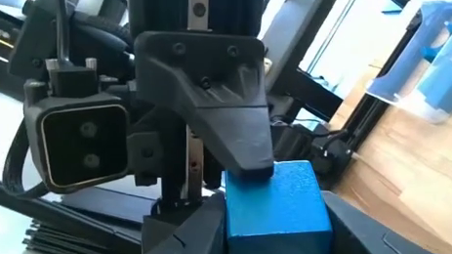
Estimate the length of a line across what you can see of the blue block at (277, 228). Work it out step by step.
Physical span ≈ 2.8 cm
Edge pixels: (228, 230), (331, 227)
Apparent span = √((331 − 228)² + (230 − 227)²) = 103 px
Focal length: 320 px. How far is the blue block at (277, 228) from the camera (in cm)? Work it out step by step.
Depth = focal length × physical span / apparent span = 320 × 2.8 / 103 = 8.7 cm
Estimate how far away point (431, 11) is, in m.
0.594
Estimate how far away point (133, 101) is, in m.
0.159
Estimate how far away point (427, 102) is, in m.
0.482
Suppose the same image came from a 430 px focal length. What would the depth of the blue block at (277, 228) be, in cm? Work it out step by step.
Depth = focal length × physical span / apparent span = 430 × 2.8 / 103 = 11.7 cm
